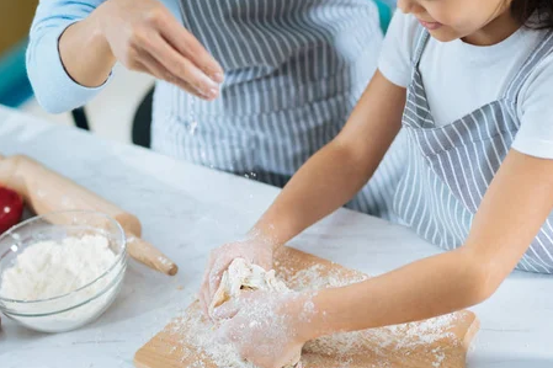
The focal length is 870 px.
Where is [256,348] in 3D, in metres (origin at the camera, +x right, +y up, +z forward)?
(-0.02, -0.19, 1.00)

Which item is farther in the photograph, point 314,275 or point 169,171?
point 169,171

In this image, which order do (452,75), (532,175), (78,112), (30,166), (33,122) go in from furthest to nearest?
1. (78,112)
2. (33,122)
3. (30,166)
4. (452,75)
5. (532,175)

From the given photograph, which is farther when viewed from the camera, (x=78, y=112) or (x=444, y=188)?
(x=78, y=112)

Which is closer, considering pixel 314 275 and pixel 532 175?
pixel 532 175

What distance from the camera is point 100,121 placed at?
3.13 metres

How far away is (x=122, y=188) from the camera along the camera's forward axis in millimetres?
1412

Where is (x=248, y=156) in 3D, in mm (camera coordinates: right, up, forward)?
(-51, 49, 1569)

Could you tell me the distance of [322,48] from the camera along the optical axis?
1521mm

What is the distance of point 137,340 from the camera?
1100 millimetres

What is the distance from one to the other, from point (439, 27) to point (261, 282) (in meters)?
0.37

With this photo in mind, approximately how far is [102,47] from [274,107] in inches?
16.7

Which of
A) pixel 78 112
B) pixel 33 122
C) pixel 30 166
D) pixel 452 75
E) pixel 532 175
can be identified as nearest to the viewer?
pixel 532 175

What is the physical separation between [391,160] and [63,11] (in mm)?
616

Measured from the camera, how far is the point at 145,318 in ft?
3.72

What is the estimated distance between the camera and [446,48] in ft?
3.80

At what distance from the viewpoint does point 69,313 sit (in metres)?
1.10

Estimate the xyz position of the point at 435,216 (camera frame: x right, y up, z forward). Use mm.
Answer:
(226, -46, 1238)

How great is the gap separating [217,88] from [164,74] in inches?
2.8

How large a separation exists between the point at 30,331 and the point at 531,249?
2.15ft

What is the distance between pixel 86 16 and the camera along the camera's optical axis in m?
1.29

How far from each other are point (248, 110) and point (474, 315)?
661 mm

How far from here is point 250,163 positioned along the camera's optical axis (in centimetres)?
158
